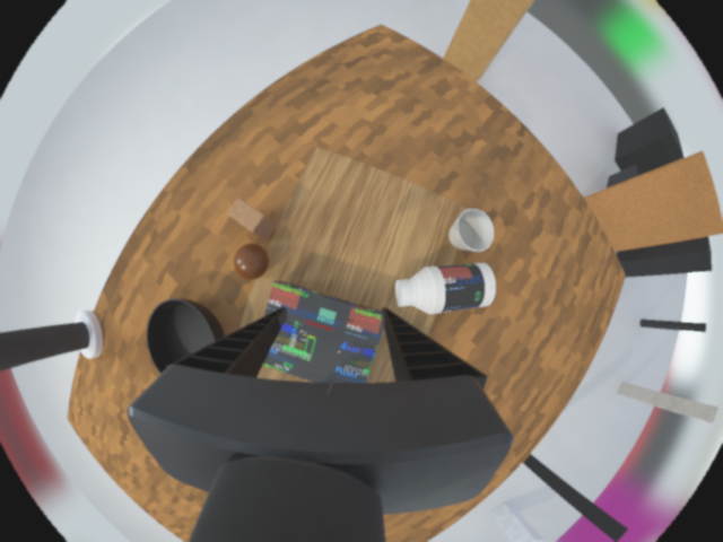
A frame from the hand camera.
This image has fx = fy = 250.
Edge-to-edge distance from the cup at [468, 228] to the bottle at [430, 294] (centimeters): 1.5
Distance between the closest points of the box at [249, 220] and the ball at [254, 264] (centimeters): 0.9
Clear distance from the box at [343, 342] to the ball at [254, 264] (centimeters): 2.0
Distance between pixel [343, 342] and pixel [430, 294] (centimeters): 10.5
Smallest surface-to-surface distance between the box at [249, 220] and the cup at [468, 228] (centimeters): 21.5
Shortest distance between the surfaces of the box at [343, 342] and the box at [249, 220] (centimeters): 5.5
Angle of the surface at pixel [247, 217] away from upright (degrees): 90
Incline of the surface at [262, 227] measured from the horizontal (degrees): 89
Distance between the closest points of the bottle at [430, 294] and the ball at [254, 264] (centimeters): 14.9
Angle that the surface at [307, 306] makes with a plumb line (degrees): 90
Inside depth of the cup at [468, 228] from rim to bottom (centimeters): 3.8
